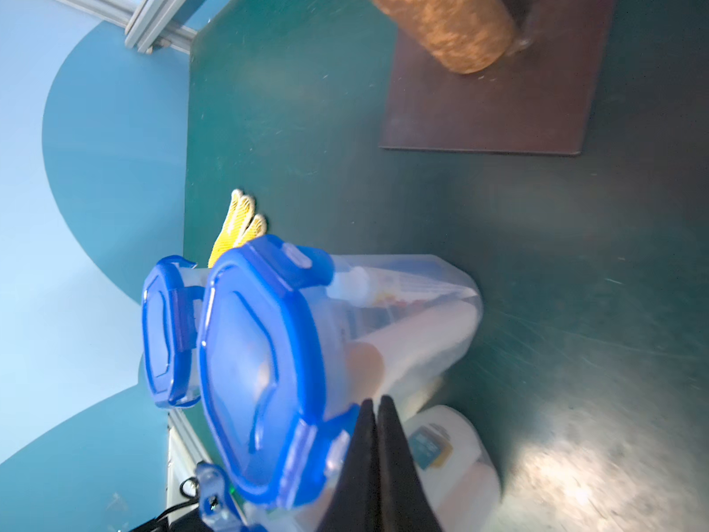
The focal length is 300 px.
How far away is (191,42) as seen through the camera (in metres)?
0.59

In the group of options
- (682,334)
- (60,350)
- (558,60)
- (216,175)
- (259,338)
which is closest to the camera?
(259,338)

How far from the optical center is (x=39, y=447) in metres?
0.60

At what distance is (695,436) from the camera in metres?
0.13

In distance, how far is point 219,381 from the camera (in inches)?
5.06

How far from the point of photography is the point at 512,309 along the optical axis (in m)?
0.18

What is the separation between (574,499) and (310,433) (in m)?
0.17

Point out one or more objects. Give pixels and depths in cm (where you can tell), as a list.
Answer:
- white bottle (409, 340)
- blue label (444, 447): 18.2 cm
- white tube (349, 280)

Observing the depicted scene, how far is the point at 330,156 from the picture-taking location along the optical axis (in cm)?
29.8

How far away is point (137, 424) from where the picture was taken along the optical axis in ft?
2.29

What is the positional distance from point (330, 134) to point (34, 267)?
588 millimetres

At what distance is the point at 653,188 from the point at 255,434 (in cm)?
20.1

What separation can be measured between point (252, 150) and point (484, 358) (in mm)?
376

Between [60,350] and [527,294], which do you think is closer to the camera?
[527,294]

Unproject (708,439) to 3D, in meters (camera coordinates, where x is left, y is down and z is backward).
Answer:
(-0.156, 0.071, -0.127)

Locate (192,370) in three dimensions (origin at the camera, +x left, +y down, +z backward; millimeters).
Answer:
(92, 55, -180)

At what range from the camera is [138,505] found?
2.411 ft

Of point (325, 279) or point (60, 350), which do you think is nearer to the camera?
point (325, 279)
